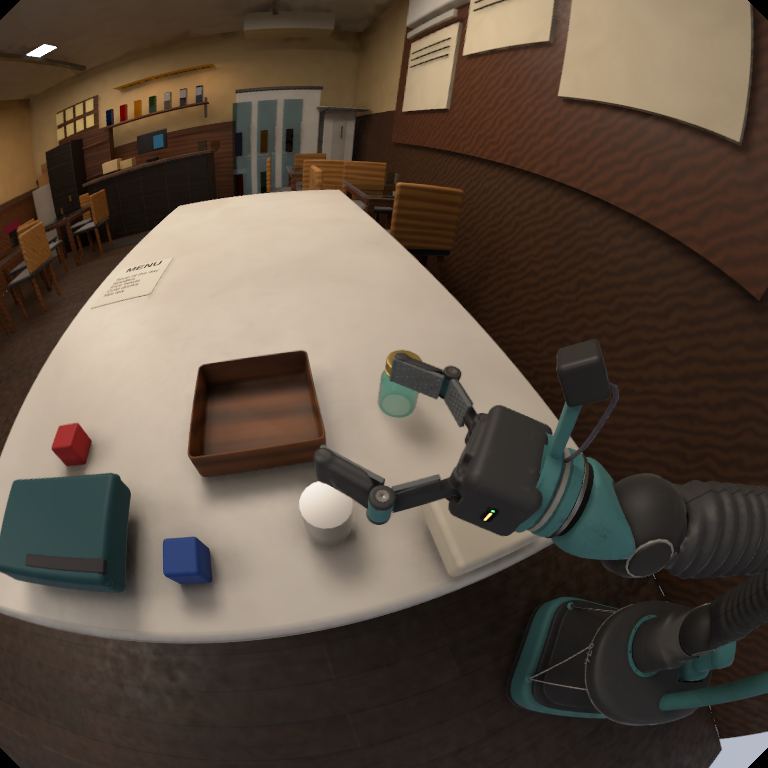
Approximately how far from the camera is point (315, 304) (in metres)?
0.700

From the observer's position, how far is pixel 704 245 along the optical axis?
60.2 cm

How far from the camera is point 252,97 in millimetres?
2716

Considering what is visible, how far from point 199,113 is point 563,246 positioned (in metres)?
5.582

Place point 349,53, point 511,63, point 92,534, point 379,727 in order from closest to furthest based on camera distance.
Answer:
point 92,534 < point 379,727 < point 511,63 < point 349,53

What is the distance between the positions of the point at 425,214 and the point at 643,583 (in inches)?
88.43

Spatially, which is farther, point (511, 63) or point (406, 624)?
point (511, 63)

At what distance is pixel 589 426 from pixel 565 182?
1173 millimetres

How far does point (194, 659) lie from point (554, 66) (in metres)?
2.835

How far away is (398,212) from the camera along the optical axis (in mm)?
1652

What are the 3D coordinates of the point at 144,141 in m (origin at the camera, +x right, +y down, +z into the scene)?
(-3.509, -3.553, 2.737)

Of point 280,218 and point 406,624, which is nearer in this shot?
point 406,624

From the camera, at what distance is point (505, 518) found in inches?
6.69

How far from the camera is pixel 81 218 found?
9.468 feet

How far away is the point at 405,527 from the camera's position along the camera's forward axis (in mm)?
357

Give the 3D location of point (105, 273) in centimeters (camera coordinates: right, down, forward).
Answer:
(-308.0, -122.2, 242.0)

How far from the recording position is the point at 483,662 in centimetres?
71.7

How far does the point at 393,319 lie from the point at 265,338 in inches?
10.80

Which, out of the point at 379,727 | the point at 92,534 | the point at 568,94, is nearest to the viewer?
the point at 92,534

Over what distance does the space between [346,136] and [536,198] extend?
361.2cm

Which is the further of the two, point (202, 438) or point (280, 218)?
point (280, 218)

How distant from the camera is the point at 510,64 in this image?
1061 mm

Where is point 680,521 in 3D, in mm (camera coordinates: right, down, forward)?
(195, 91, 131)
